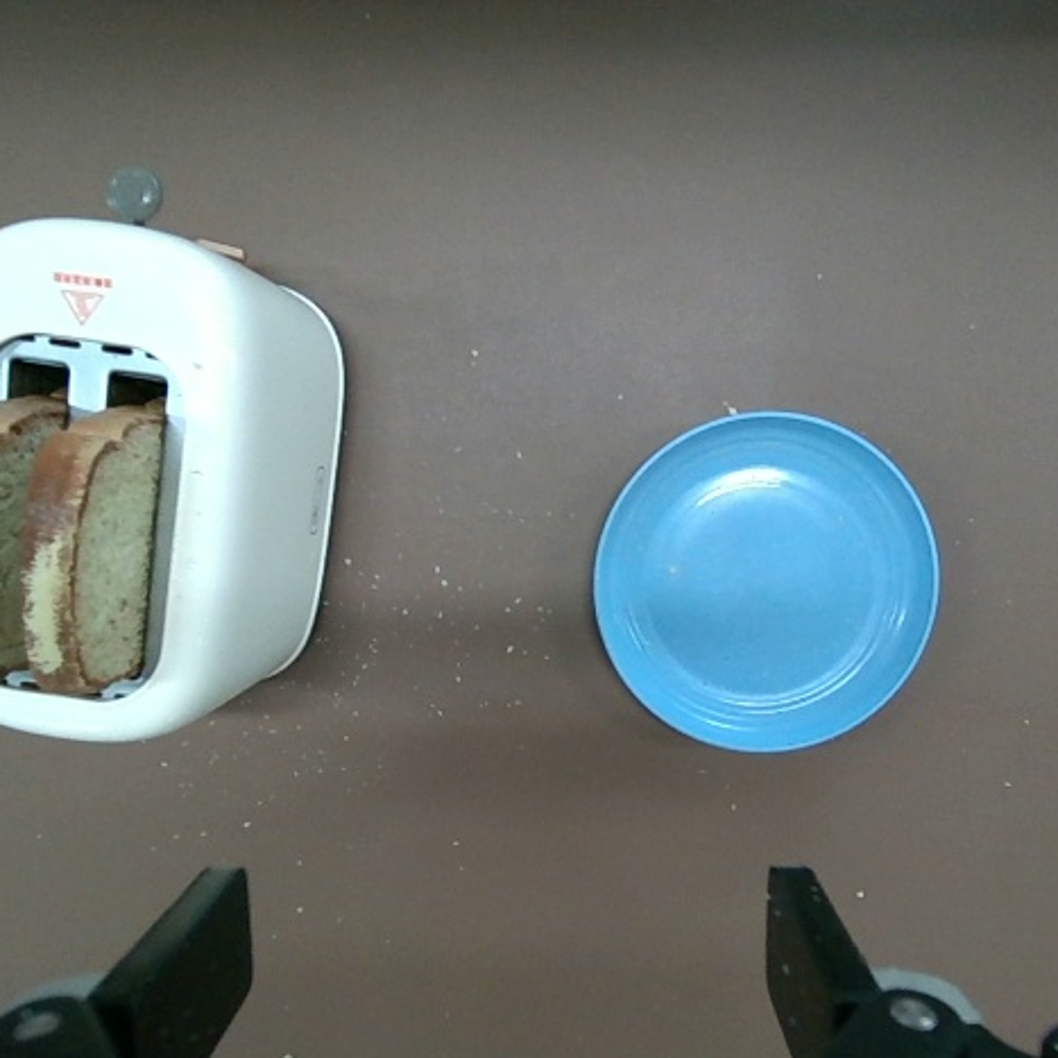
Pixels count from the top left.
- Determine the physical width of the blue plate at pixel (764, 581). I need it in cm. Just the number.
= 19.9
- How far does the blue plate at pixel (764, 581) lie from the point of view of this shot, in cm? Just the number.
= 52.4
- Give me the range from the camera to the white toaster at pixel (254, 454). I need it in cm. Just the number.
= 38.2
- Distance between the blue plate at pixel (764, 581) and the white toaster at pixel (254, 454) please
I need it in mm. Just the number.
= 297
